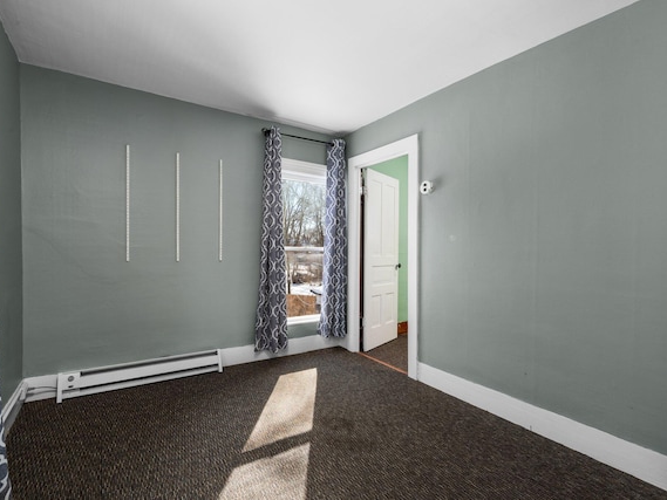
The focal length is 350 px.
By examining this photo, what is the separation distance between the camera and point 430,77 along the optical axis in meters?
2.70

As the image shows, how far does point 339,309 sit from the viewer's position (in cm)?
384

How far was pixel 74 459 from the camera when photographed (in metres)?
1.84

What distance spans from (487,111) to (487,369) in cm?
189

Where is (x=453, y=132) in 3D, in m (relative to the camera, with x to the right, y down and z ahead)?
(0.95, -0.94, 2.80)

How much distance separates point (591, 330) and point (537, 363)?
1.29 ft

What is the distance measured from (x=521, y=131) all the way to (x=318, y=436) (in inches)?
94.0

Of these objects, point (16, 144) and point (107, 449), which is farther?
point (16, 144)

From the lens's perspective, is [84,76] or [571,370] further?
[84,76]

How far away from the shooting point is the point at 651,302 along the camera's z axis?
72.4 inches

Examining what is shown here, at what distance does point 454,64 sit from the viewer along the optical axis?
2522 millimetres

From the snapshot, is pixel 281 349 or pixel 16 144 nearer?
pixel 16 144

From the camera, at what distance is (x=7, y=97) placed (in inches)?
84.6

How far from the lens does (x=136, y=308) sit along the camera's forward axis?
285 cm

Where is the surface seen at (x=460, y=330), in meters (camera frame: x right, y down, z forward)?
(0.99, 0.64, 2.75)

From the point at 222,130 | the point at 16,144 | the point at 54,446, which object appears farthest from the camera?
the point at 222,130

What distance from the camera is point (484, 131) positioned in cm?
258

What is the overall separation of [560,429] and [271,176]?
9.81 ft

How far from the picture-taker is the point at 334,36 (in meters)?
2.19

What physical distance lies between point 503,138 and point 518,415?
189 cm

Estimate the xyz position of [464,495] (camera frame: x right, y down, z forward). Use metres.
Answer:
(0.63, 1.18, 1.67)

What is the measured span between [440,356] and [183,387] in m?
2.13

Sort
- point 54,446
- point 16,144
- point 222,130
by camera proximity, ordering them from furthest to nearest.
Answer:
point 222,130, point 16,144, point 54,446
